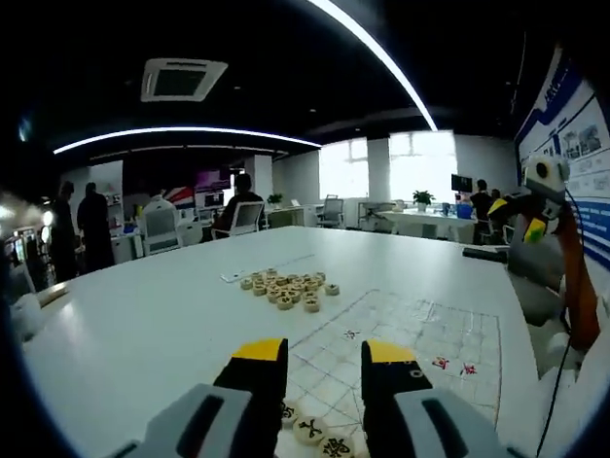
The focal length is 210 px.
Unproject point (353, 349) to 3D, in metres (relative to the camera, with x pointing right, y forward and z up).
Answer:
(0.056, 0.209, -0.142)

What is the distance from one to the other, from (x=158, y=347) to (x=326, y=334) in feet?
0.801

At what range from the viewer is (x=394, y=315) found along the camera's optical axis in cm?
27.1

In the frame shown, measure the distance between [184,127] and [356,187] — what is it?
4.357 meters

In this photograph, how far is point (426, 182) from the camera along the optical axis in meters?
4.015

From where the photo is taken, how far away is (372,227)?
4.800m

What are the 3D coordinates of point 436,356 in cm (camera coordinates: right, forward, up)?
(14.9, 16.6, -14.3)

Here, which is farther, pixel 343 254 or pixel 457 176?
pixel 457 176

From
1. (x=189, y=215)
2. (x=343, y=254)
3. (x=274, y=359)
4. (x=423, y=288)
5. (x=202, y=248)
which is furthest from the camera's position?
(x=189, y=215)

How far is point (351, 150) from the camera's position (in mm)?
5294

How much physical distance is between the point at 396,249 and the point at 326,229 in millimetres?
496

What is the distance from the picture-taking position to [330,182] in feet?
19.164

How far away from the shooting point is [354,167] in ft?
17.348

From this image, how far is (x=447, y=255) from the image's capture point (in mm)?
538

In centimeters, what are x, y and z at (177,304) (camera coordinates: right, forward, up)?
(-25.3, 32.9, -14.1)

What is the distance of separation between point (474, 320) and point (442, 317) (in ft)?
0.186

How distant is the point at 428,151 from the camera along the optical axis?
387.9cm

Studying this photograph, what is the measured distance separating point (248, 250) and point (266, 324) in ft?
1.630

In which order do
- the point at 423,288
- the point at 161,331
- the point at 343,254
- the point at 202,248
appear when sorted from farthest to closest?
the point at 202,248 > the point at 343,254 > the point at 423,288 > the point at 161,331

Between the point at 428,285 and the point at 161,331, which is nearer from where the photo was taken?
the point at 161,331

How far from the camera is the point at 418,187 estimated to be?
4155 millimetres

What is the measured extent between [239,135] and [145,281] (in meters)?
5.252

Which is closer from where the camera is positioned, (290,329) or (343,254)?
(290,329)
